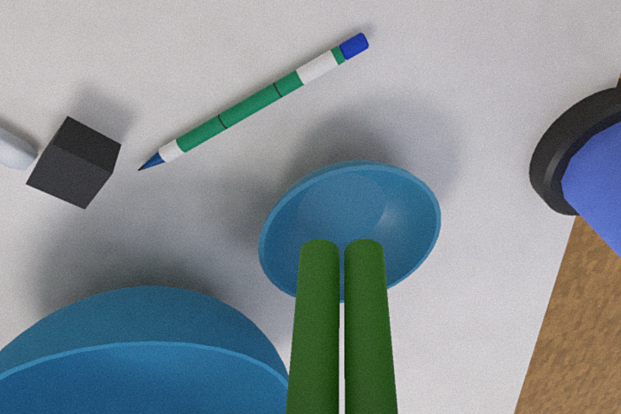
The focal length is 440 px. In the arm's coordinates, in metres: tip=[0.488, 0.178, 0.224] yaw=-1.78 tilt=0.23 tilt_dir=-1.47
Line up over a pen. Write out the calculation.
Pen: pixel (260, 100)
Where the gripper would land: (275, 43)
Offset right in the image ≈ -0.011 m
Offset up in the image ≈ -0.025 m
Image right, in the arm's axes = (cos(yaw), sin(yaw)) = (cos(-1.78), sin(-1.78)) = (-0.208, -0.978)
Image up, in the arm's axes = (-sin(yaw), cos(yaw)) = (0.978, -0.208)
Move = offset right × image right + offset up × image up = -0.011 × (-0.208, -0.978) + (-0.025) × (0.978, -0.208) = (-0.022, 0.016) m
Target = tip + move = (0.488, 0.178) + (-0.022, 0.016) = (0.466, 0.194) m
Distance to move = √((-0.022)² + 0.016²) = 0.027 m
Lined up to begin with (within 0.02 m)? 0.027 ≥ 0.02, so no
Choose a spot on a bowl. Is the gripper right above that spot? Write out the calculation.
Bowl: pixel (351, 218)
Where the gripper would land: (275, 43)
Offset right in the image ≈ 0.037 m
Offset up in the image ≈ -0.114 m
Image right, in the arm's axes = (cos(yaw), sin(yaw)) = (cos(-1.78), sin(-1.78)) = (-0.208, -0.978)
Image up, in the arm's axes = (-sin(yaw), cos(yaw)) = (0.978, -0.208)
Move = offset right × image right + offset up × image up = 0.037 × (-0.208, -0.978) + (-0.114) × (0.978, -0.208) = (-0.119, -0.012) m
Target = tip + move = (0.488, 0.178) + (-0.119, -0.012) = (0.369, 0.166) m
Distance to move = √((-0.119)² + (-0.012)²) = 0.120 m
Lined up (within 0.02 m)? 0.120 ≥ 0.02, so no
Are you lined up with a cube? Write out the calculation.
Cube: pixel (75, 164)
Where the gripper would land: (275, 43)
Offset right in the image ≈ -0.095 m
Offset up in the image ≈ -0.038 m
Image right, in the arm's axes = (cos(yaw), sin(yaw)) = (cos(-1.78), sin(-1.78)) = (-0.208, -0.978)
Image up, in the arm's axes = (-sin(yaw), cos(yaw)) = (0.978, -0.208)
Move = offset right × image right + offset up × image up = -0.095 × (-0.208, -0.978) + (-0.038) × (0.978, -0.208) = (-0.017, 0.101) m
Target = tip + move = (0.488, 0.178) + (-0.017, 0.101) = (0.471, 0.279) m
Distance to move = √((-0.017)² + 0.101²) = 0.102 m
Lined up (within 0.02 m)? 0.102 ≥ 0.02, so no
